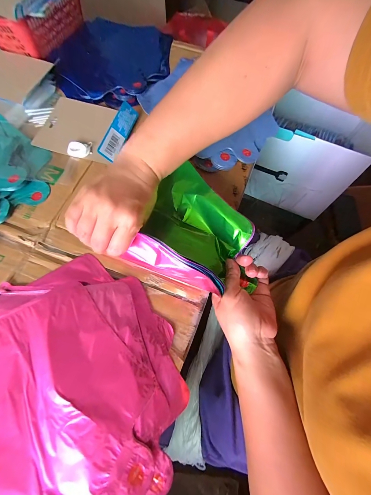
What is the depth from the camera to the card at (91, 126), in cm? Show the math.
Opposite edges: (32, 144), (137, 113)
Actual size parallel to the image plane ≈ 18.2 cm
Size in pixels = √((137 - 32)² + (144 - 113)²) = 109 px
Focal length ≈ 210 px
Distance from the camera = focal length × actual size / size in pixels = 210 × 18.2 / 109 = 35.1 cm
